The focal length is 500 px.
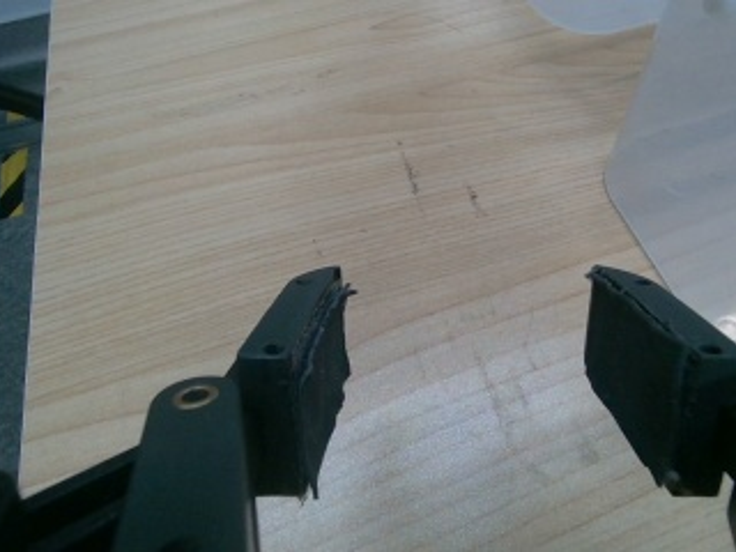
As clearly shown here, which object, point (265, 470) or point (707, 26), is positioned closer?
point (265, 470)

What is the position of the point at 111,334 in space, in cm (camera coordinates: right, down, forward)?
(-8.9, 2.1, 18.4)

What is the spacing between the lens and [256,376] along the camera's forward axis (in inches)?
2.87

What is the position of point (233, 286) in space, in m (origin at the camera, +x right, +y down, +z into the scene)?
(-0.048, 0.004, 0.188)

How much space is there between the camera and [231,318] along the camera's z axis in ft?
0.596

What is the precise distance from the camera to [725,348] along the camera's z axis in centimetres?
6.7

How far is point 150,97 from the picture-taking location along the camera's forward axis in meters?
0.245

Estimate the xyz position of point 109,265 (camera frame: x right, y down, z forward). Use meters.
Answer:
(-0.098, -0.004, 0.199)

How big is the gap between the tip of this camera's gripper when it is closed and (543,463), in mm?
66

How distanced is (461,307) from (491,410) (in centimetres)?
3.7

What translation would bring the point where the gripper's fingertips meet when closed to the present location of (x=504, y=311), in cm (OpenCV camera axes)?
(2.7, 0.5, 5.7)

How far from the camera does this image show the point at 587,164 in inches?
7.69

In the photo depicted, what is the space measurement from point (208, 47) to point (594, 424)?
24.7cm

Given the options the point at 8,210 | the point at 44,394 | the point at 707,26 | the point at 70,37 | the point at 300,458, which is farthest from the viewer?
the point at 8,210

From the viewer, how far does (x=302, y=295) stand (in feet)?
0.299

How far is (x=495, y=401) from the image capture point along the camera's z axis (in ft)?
0.506

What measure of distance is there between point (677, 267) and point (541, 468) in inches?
3.24

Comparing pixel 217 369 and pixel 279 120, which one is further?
pixel 279 120

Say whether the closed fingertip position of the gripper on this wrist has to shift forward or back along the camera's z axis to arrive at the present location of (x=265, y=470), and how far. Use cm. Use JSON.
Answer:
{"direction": "back", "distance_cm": 3.6}

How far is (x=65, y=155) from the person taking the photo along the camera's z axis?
0.232 m

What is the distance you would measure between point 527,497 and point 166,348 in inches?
5.02

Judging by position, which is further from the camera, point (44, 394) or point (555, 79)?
point (555, 79)

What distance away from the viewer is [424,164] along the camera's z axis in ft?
0.675

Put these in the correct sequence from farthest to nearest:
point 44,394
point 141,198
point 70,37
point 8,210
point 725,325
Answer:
point 8,210
point 70,37
point 141,198
point 44,394
point 725,325

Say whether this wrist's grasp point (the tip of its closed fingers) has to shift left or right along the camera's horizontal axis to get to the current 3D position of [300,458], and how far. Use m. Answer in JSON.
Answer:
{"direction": "left", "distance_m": 0.030}

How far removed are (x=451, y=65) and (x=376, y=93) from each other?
3.9 centimetres

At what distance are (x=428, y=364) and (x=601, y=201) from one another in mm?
95
